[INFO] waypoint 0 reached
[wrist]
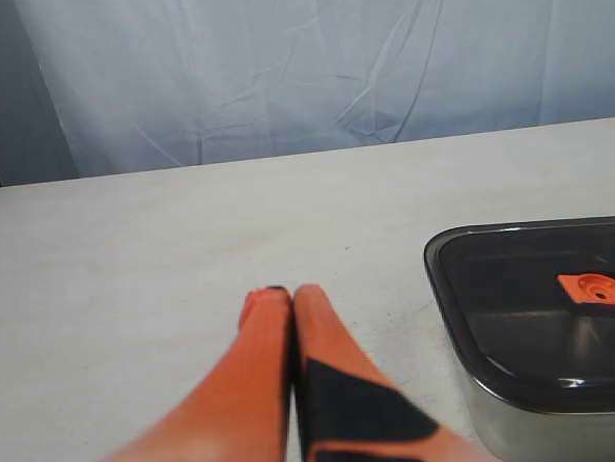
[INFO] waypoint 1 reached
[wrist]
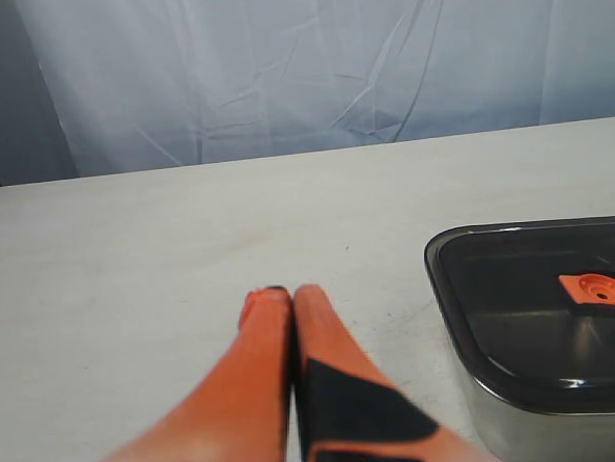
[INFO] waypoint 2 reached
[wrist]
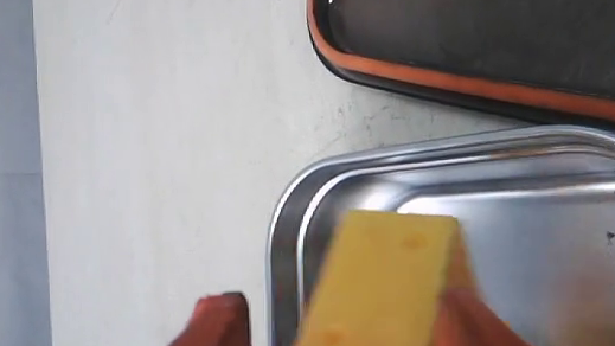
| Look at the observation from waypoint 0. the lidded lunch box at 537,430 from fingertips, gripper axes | 0.12 m to the right; 0.13 m down; 0.10 m forward |
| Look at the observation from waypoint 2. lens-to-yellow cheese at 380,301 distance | 0.13 m |
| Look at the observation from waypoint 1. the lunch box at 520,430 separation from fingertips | 0.21 m |
